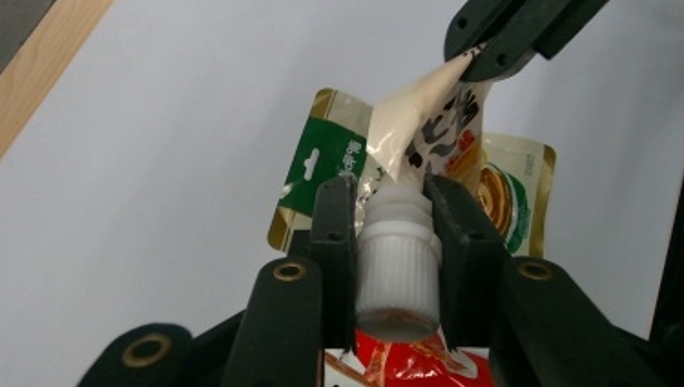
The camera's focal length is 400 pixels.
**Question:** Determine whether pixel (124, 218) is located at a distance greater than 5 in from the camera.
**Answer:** Yes

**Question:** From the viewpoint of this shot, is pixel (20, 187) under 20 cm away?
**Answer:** No

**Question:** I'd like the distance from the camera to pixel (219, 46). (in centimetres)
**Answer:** 34.3 cm from the camera.

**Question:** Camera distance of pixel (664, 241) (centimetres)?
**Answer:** It's roughly 25.4 cm from the lens.

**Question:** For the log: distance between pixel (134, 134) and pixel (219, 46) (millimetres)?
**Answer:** Around 104 mm.

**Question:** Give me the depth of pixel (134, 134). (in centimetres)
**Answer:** It's roughly 32.8 cm from the lens.

